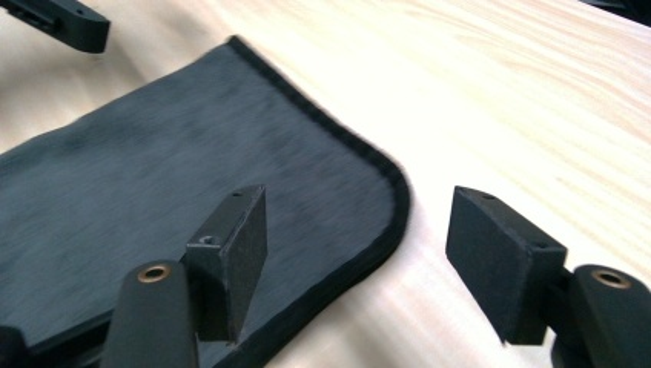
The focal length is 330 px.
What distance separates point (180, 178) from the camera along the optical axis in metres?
0.188

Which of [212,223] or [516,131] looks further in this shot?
[516,131]

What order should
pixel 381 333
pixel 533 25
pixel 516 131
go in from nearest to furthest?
pixel 381 333, pixel 516 131, pixel 533 25

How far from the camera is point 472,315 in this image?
0.477 ft

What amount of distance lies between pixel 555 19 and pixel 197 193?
0.298 m

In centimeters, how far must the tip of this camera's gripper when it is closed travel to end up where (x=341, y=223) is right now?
5.8

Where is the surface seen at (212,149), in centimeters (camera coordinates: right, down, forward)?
(-6.7, -2.0, 19.8)

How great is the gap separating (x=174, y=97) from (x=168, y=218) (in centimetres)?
8.9

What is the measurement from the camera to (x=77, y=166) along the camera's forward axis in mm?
193

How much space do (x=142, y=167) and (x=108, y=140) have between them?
1.29 inches

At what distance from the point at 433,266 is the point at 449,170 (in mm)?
58

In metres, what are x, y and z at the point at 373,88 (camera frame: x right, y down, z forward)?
(0.033, -0.065, 0.228)

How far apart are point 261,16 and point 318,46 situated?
0.068 m

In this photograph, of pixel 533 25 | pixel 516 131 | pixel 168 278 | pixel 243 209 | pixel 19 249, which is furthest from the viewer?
pixel 533 25

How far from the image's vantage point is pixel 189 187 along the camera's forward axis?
7.26 inches

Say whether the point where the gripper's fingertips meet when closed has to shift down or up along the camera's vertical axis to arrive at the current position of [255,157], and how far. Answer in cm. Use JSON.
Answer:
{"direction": "up", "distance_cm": 2.2}

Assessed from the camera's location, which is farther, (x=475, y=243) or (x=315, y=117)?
(x=315, y=117)

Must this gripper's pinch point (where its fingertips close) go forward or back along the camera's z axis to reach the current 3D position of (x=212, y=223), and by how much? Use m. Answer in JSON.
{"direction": "back", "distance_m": 0.033}

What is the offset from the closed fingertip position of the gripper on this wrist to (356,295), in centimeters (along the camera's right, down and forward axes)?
(0.6, 4.5, 4.0)

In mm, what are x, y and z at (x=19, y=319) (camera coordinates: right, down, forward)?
(-135, 60, 146)

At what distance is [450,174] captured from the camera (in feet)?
0.612

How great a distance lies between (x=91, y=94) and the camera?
0.786 ft

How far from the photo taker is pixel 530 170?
185 millimetres

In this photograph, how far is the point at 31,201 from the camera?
181 millimetres

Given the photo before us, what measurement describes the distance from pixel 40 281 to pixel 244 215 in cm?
14.1

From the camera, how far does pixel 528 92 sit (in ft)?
0.718

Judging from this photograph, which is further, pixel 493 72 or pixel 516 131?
pixel 493 72
